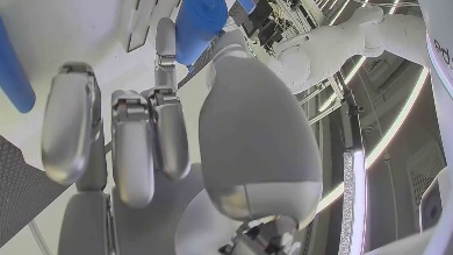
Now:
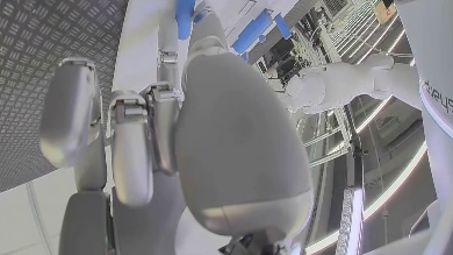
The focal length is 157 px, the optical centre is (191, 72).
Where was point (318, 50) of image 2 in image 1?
[297, 11]
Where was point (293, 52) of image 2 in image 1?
[272, 16]
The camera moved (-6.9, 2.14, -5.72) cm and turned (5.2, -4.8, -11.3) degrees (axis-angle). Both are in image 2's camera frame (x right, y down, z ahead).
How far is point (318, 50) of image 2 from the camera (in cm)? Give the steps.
Same point in image 1: (297, 11)
Lens distortion: too large to triangulate
Estimated depth ≈ 64.8 cm
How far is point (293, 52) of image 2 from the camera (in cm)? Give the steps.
Same point in image 1: (272, 16)
Lens distortion: too large to triangulate
Estimated depth ≈ 163.0 cm
